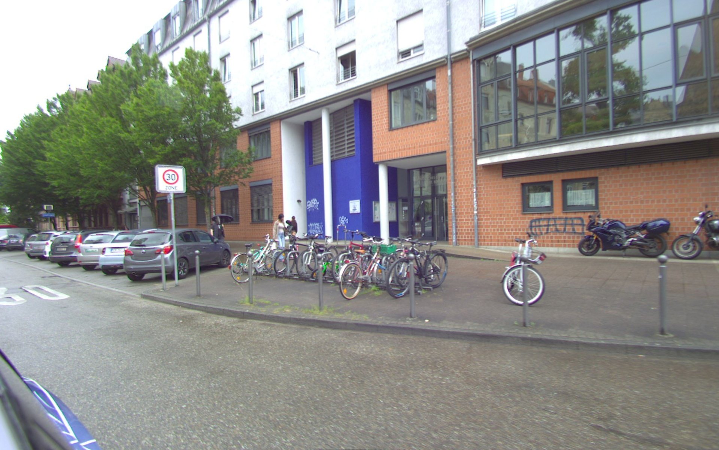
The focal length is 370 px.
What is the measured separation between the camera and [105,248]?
12872 millimetres

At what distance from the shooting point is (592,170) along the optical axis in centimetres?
1142

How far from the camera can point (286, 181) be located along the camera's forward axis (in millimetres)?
21715

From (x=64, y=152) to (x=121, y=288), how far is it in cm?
2214

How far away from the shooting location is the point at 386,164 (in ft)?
55.9

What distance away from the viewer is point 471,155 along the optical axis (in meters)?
13.9

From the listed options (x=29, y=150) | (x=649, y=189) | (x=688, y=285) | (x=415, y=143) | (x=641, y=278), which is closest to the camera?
(x=688, y=285)

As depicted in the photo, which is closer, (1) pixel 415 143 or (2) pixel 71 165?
(1) pixel 415 143

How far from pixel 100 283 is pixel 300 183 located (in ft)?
43.1

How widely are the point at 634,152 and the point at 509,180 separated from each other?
3.56m

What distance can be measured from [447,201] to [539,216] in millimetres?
3301

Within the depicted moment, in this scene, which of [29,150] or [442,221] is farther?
[29,150]

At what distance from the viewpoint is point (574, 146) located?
1100 cm

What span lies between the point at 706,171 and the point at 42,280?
19.6m

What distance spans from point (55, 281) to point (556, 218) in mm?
16118

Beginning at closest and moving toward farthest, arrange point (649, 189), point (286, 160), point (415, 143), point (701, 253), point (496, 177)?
point (701, 253) < point (649, 189) < point (496, 177) < point (415, 143) < point (286, 160)

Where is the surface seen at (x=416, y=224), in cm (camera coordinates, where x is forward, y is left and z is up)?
(2016, -335, -3)

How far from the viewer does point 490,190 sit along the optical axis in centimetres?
1347

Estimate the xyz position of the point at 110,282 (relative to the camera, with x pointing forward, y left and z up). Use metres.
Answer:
(10.78, 7.03, -1.66)

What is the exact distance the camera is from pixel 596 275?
7852 mm

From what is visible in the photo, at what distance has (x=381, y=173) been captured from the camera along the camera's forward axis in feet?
55.5

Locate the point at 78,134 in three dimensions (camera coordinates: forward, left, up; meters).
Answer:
(27.00, 19.88, 6.24)

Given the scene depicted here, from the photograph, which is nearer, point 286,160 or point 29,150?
point 286,160
